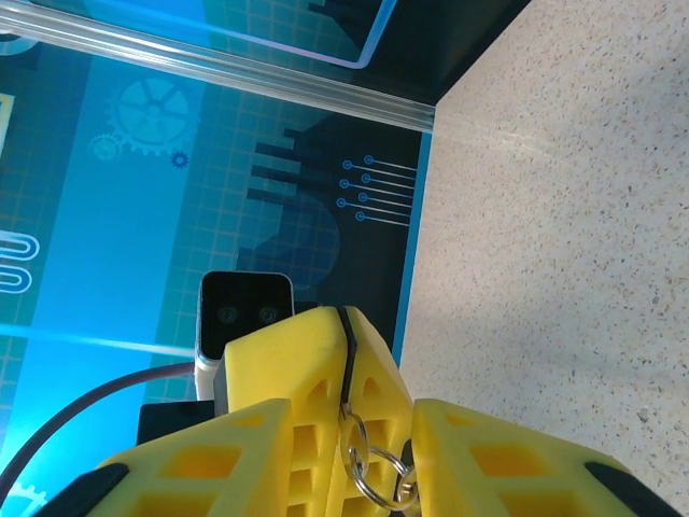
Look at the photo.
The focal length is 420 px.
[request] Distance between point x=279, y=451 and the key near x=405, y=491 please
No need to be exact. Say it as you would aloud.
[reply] Five centimetres.
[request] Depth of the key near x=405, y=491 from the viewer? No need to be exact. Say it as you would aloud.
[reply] Eleven centimetres.
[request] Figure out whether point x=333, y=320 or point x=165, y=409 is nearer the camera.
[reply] Point x=333, y=320.
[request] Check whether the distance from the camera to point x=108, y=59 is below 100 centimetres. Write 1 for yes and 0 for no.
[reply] 1
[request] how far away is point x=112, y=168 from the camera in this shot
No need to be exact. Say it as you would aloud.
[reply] Seventy-one centimetres.
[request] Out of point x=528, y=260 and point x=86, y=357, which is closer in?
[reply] Point x=528, y=260.
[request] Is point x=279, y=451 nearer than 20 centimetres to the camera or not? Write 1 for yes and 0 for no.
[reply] 1
